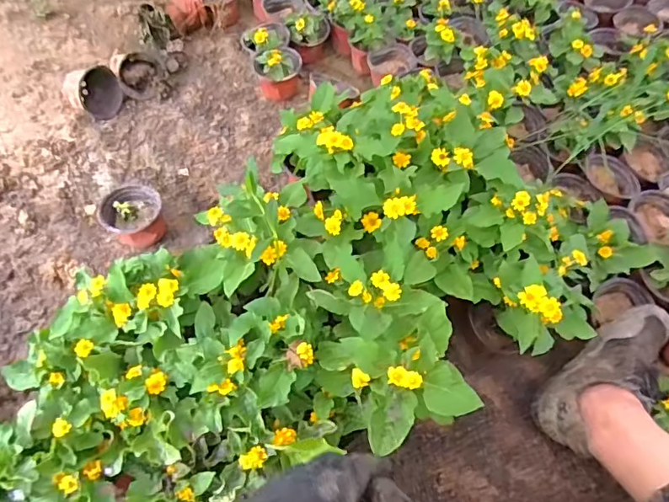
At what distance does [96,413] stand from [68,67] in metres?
0.857

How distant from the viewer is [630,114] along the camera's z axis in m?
0.847

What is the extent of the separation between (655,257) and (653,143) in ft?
0.908

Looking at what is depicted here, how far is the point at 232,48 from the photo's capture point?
1.135 meters

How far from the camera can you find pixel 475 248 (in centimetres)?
63.0

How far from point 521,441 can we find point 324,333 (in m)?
0.313

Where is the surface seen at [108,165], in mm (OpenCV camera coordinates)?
(-429, -162, 930)

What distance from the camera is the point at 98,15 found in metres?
1.201

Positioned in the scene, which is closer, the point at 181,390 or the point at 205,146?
the point at 181,390

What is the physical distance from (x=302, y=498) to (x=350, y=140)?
471 mm

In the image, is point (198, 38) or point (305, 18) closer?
point (305, 18)

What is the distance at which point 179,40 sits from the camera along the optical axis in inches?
42.91

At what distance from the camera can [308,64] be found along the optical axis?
1112 millimetres

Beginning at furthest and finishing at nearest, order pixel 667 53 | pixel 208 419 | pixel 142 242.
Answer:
pixel 667 53
pixel 142 242
pixel 208 419

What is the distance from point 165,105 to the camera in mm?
1027

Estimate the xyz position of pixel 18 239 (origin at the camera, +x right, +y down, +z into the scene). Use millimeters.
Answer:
(-538, -19, 833)

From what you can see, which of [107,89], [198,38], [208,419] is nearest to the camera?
[208,419]

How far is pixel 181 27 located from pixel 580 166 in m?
0.883

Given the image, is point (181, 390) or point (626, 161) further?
point (626, 161)

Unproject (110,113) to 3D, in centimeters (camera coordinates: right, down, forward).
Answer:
(-45.9, -28.3, 100.6)

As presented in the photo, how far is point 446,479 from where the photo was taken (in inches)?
24.77

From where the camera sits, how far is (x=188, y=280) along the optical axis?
616mm

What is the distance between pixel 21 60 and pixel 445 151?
1.003 metres
